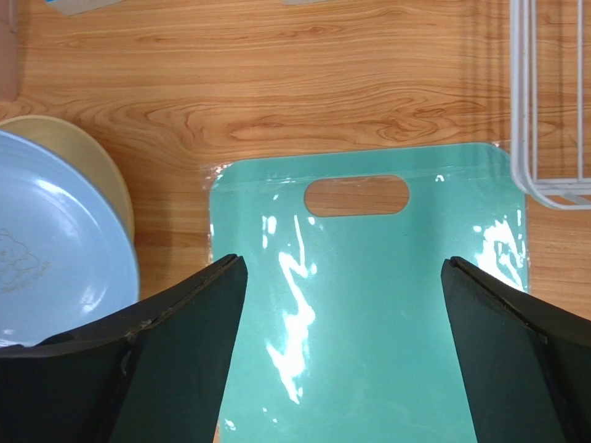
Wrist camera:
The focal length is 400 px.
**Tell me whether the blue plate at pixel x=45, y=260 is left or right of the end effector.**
left

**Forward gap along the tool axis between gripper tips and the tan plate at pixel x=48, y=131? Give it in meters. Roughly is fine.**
0.21

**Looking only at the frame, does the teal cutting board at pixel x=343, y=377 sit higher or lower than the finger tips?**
lower

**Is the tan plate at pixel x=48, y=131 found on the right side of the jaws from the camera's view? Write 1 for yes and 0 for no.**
0

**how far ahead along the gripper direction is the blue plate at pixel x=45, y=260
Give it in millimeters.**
93

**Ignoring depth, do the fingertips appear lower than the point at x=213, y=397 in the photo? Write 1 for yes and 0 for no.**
0

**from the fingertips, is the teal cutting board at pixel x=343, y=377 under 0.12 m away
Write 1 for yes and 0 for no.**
0

